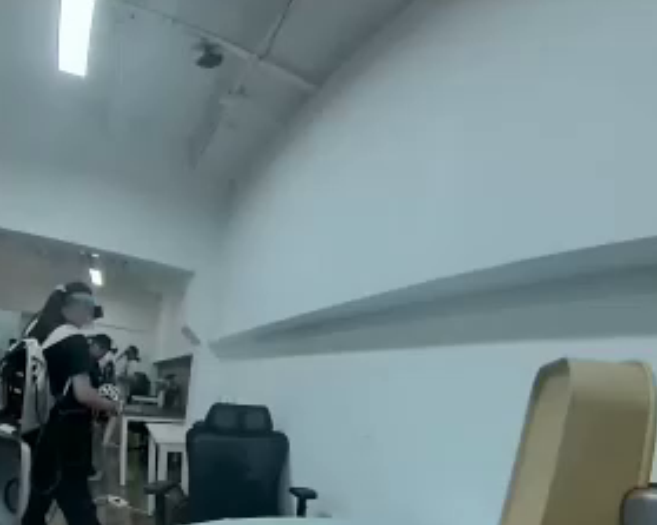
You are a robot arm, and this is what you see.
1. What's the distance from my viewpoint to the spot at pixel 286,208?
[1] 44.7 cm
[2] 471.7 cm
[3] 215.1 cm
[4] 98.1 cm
[3]
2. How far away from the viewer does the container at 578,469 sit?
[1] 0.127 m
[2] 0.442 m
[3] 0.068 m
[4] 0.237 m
[1]
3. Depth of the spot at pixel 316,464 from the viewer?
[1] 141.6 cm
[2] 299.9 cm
[1]
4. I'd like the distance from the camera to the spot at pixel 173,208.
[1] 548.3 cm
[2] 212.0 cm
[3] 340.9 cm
[3]
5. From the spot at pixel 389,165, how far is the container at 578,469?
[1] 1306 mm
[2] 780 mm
[1]
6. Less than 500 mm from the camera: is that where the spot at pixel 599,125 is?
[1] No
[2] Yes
[1]
